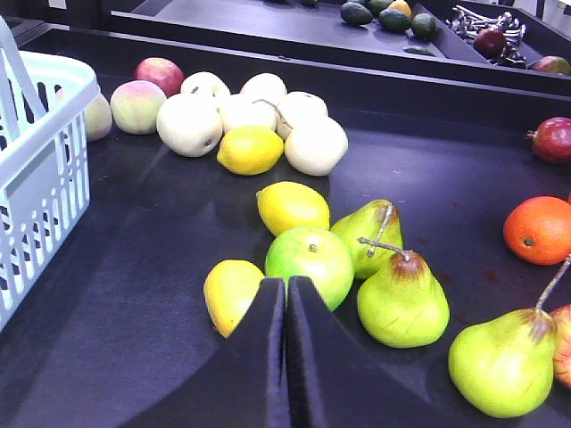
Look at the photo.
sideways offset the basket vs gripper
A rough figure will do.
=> left 8 inches
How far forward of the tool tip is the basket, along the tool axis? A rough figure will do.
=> 10 inches
